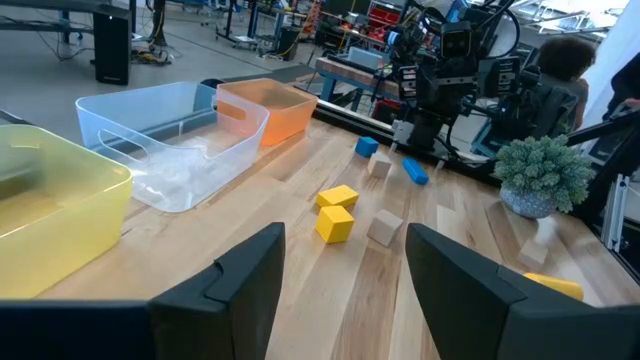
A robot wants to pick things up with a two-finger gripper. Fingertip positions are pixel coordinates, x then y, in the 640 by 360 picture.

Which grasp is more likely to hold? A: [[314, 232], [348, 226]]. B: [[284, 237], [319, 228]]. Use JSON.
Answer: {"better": "A", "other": "finger_hits_object"}

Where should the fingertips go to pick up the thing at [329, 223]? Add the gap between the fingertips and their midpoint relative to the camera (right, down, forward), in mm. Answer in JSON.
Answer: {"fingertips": [[312, 216], [349, 246]], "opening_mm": 61, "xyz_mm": [10, 55, 377]}

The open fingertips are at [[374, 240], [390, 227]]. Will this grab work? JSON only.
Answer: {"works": true}

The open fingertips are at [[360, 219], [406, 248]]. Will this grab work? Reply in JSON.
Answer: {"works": true}

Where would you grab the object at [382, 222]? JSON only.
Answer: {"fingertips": [[362, 225], [401, 240]]}

